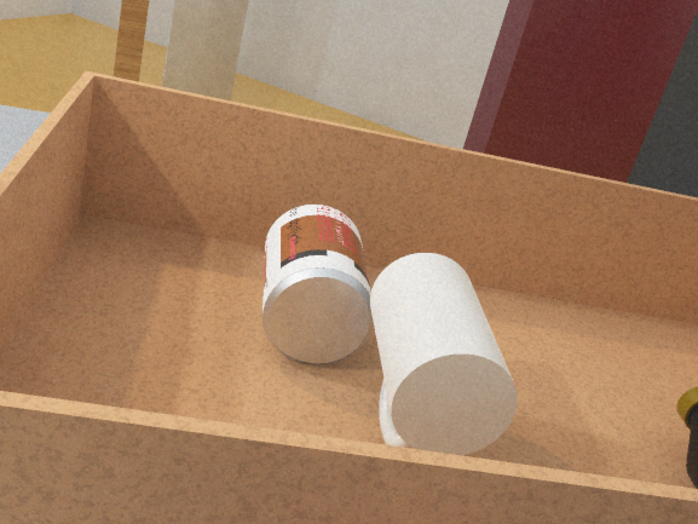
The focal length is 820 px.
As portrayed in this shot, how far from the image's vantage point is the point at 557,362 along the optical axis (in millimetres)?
637

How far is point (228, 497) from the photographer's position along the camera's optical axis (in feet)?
0.998

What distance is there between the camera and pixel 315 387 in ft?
1.746

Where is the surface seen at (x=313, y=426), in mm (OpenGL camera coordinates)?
(-21, -99, -497)

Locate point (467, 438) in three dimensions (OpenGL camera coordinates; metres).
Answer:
(0.063, -0.094, -0.438)

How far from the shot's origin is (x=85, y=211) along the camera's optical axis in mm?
666

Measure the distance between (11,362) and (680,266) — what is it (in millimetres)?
557

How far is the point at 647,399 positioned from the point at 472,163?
9.00 inches

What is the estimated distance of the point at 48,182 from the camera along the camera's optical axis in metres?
0.523

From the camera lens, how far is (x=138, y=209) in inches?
26.35

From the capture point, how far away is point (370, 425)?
51.1 centimetres

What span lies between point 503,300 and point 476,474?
41.6 centimetres

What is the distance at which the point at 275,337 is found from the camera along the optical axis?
537mm

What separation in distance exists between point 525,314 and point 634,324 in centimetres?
10.9
